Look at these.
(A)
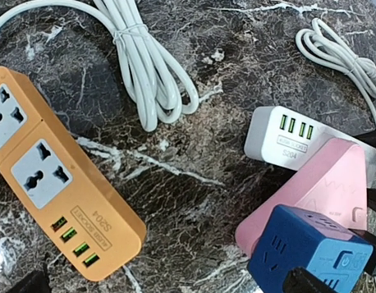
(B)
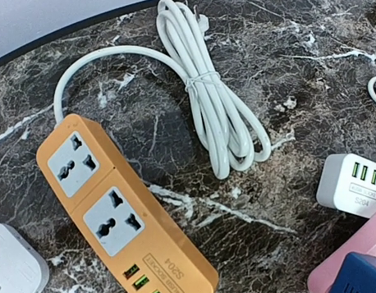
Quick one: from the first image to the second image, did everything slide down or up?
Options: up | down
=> down
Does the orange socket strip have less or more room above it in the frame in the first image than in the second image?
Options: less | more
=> less
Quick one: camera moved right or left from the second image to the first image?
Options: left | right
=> right
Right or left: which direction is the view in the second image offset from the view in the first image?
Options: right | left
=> left
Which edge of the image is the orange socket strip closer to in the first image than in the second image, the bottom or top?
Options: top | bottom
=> top
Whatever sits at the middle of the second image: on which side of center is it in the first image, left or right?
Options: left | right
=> left
